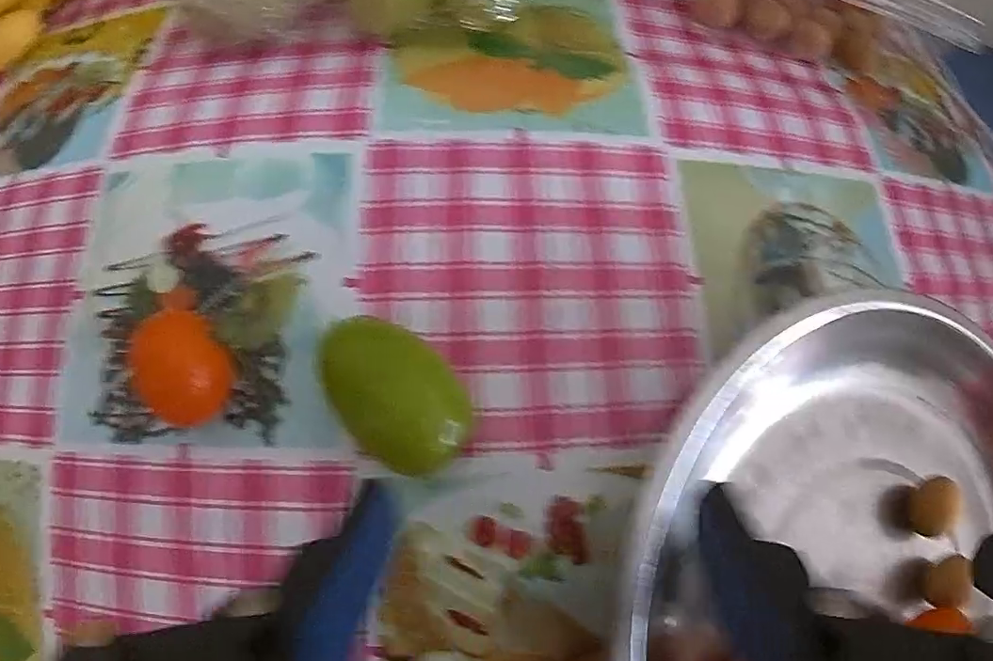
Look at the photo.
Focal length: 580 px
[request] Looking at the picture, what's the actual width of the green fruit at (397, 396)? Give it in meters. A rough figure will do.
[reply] approximately 0.04 meters
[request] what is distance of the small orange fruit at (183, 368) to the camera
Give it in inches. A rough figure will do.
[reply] approximately 6 inches
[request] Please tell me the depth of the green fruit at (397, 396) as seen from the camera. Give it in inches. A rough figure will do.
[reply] approximately 6 inches
